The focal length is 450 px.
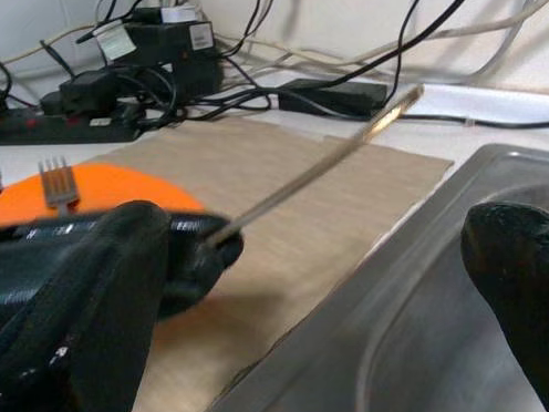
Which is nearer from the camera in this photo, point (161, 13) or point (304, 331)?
point (304, 331)

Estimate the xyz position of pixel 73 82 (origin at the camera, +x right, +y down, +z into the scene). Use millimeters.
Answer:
(-236, -145, 509)

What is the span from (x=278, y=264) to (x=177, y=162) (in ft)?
0.704

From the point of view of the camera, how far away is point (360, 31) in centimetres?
52.9

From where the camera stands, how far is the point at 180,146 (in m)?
0.497

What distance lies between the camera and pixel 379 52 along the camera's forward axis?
510 millimetres

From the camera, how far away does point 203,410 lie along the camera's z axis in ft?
0.647

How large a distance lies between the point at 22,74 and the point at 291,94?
0.445 m

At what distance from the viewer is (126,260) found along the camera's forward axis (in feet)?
0.244

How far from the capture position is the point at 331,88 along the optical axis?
53.9 centimetres

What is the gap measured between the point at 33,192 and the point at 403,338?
0.336 metres

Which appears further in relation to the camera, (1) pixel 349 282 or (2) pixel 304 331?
(1) pixel 349 282

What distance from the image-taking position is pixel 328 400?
0.195 m

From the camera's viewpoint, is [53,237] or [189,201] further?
[189,201]

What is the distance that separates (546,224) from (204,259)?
0.259 ft

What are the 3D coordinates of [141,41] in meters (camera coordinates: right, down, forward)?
(-0.198, -0.244, 0.640)

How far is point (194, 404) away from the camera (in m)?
0.201
